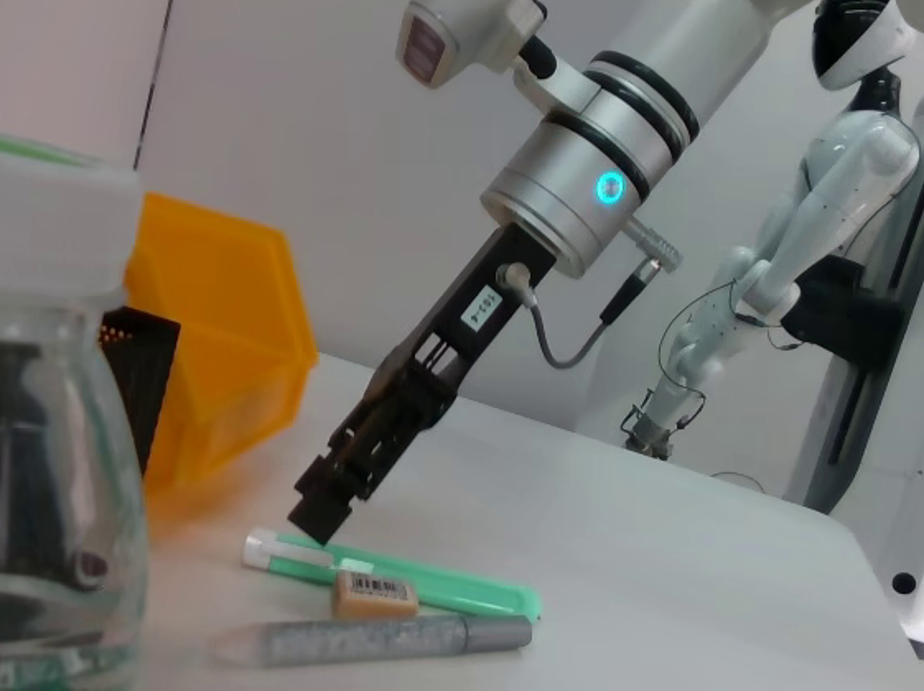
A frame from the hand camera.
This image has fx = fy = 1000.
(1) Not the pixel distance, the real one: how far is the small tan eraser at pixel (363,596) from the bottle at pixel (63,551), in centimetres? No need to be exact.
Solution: around 27 centimetres
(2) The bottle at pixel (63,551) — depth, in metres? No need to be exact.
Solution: around 0.14 metres
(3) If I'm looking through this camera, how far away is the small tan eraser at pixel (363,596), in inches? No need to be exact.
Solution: around 16 inches
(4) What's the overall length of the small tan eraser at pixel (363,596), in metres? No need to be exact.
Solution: around 0.03 metres
